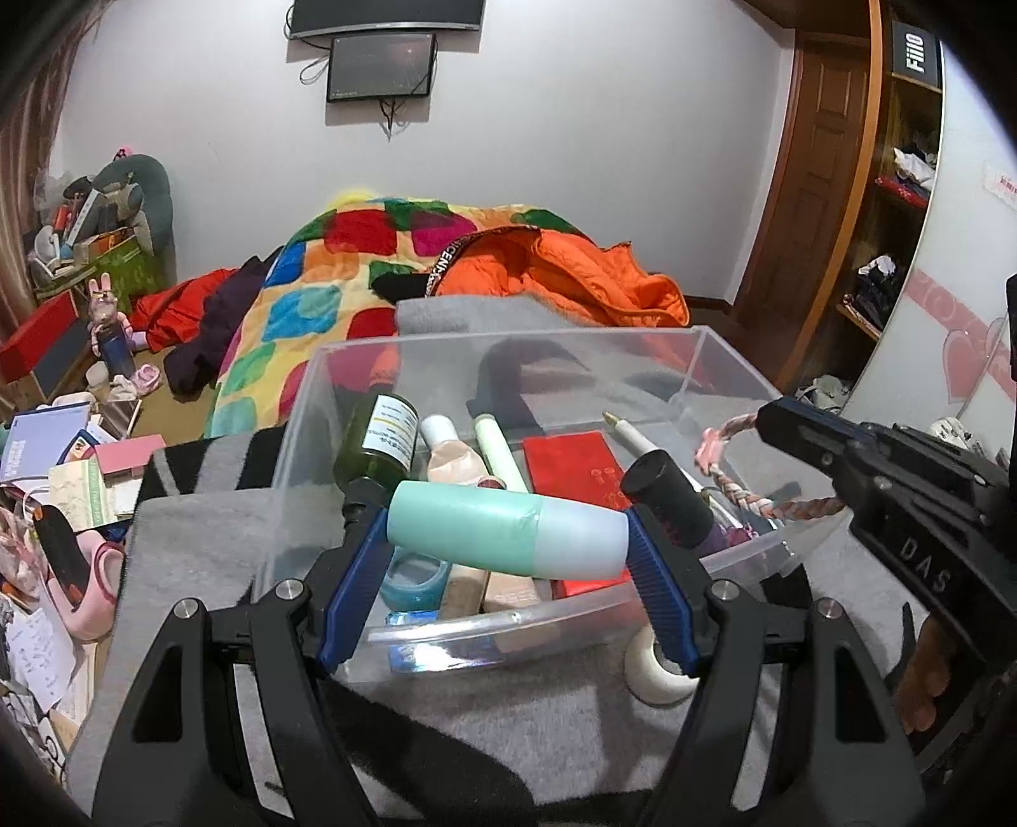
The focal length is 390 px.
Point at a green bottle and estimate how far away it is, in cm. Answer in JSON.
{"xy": [379, 440], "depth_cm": 18.7}
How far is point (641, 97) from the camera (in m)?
1.298
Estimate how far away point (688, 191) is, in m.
1.685
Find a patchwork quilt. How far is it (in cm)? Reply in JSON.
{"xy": [316, 297], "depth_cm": 57.6}
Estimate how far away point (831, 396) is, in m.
1.163
